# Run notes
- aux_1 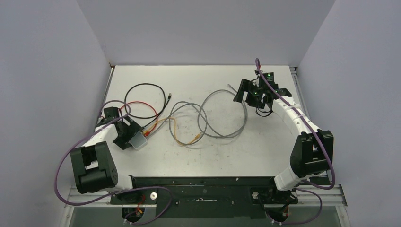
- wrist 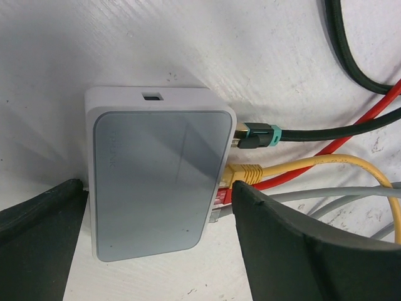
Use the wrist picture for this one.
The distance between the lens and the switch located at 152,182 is 12.8 centimetres.
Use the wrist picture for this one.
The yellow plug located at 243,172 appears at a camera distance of 16.3 centimetres.
